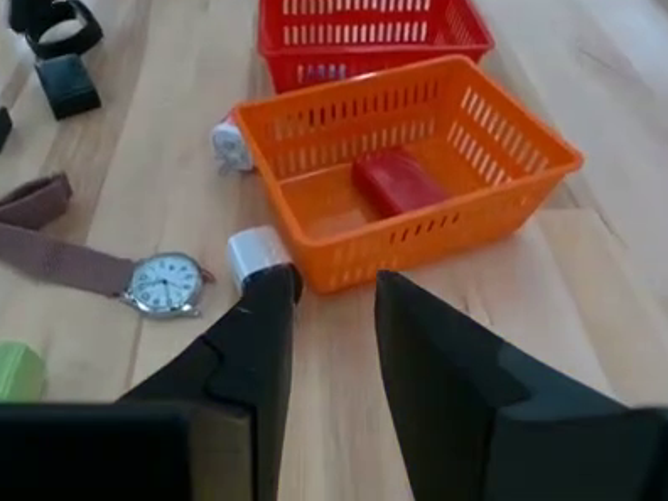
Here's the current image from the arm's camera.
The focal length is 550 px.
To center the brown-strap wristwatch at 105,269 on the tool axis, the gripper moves 10.7 cm to the left and 8.4 cm down.
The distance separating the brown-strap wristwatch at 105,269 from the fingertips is 21.7 cm.
